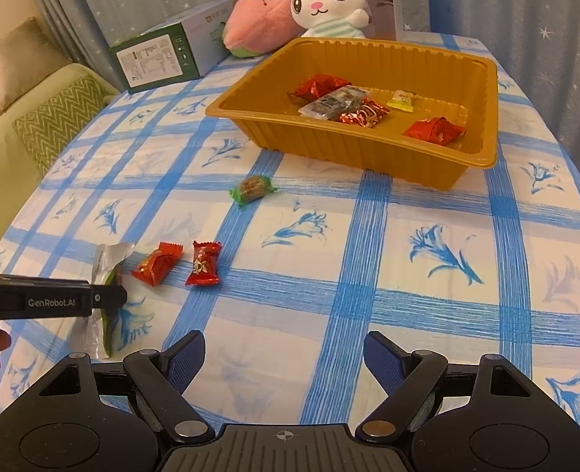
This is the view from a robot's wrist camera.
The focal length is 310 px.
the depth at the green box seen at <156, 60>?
That's 53.3 cm.
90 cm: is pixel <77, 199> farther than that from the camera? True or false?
False.
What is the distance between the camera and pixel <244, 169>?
33.6 cm or so.
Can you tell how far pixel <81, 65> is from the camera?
112.9 cm, roughly.
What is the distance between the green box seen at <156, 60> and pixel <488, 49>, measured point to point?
I'd say 70.3 cm.
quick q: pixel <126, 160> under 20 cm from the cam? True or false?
False.
